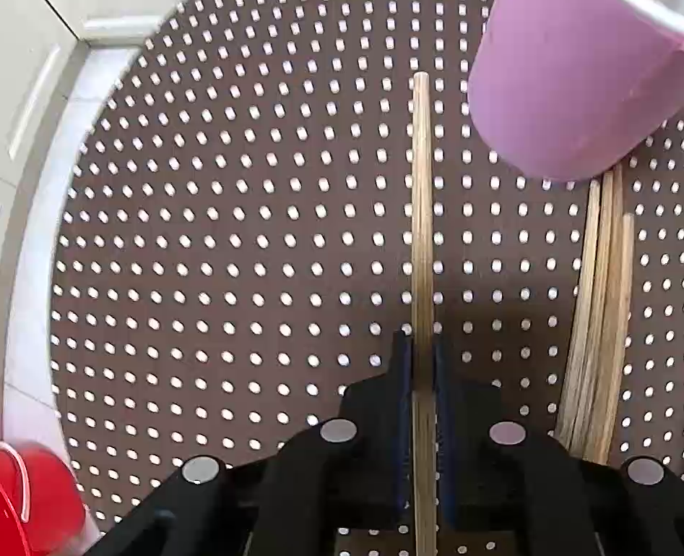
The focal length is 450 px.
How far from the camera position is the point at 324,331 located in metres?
0.17

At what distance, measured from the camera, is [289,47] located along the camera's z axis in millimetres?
193

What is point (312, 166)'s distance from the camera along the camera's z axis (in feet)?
0.59

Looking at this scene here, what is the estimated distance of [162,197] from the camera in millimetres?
186

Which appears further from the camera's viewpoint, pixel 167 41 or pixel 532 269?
pixel 167 41

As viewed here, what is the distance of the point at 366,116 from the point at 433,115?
2.9cm

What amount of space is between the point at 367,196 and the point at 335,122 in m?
0.04

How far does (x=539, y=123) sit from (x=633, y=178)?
0.07 m

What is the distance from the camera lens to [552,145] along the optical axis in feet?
0.47

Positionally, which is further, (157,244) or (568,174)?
(157,244)

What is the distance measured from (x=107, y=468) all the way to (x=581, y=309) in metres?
0.22

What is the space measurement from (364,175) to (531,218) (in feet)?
0.23

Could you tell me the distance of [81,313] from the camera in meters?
0.18

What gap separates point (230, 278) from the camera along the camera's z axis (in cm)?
17.7

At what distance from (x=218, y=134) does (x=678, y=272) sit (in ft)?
0.72

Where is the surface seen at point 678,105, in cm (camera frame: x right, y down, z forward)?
(10.3, -5.3, 10.2)

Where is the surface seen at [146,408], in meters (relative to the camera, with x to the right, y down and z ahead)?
(-0.085, 0.056, 0.173)

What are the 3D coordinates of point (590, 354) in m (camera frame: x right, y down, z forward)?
(0.097, 0.033, 0.156)

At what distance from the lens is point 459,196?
17.4 cm

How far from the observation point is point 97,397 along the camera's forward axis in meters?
0.17
